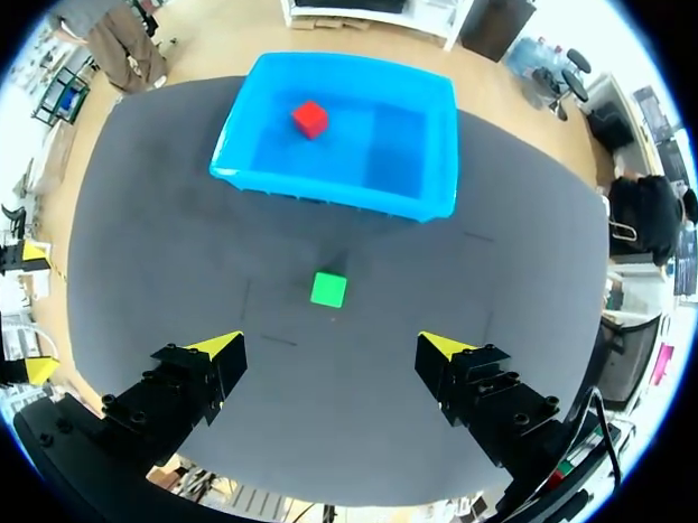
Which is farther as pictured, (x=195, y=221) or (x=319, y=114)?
(x=195, y=221)

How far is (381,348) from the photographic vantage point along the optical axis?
0.255m

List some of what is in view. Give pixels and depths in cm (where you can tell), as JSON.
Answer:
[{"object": "box", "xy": [329, 183]}, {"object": "green cube", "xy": [329, 289], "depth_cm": 22.5}]

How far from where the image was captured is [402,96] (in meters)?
0.235

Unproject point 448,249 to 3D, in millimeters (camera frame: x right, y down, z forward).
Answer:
(116, -14, 259)

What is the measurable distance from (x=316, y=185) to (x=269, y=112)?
158 millimetres

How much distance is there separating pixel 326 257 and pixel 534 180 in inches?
13.04

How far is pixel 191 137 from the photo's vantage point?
9.97 inches

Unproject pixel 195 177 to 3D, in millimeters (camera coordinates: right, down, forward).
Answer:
(-202, -110, 252)

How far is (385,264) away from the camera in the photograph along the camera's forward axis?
0.256 metres

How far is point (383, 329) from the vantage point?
0.255 m

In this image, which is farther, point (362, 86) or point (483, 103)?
point (483, 103)

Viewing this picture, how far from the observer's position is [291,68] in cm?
20.3

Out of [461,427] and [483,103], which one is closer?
[461,427]

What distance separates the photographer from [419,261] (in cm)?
25.7

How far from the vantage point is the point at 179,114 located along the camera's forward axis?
25.3 centimetres

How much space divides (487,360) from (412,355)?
7.94 inches

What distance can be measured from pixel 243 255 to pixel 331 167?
0.464 ft
